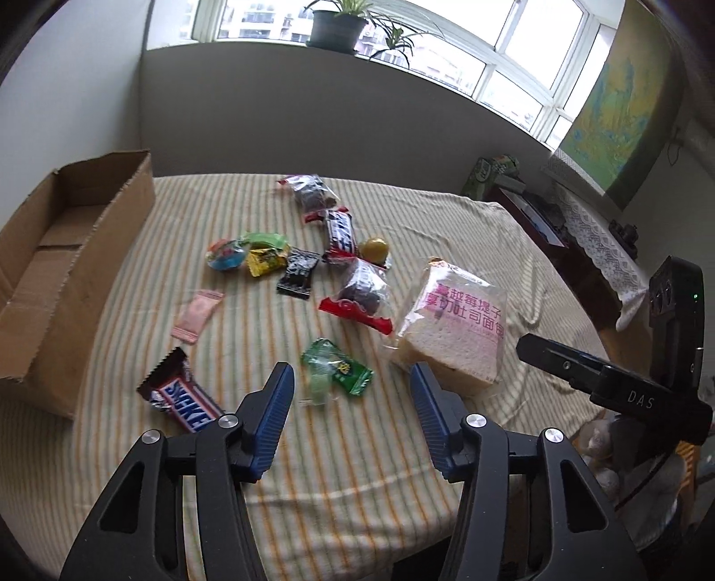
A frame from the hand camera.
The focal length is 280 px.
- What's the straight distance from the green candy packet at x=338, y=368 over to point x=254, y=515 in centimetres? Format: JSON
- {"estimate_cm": 11.3}
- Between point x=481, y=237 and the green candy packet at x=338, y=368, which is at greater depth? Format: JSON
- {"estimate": "point x=481, y=237"}
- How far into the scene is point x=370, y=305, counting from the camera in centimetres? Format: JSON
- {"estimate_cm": 20.2}
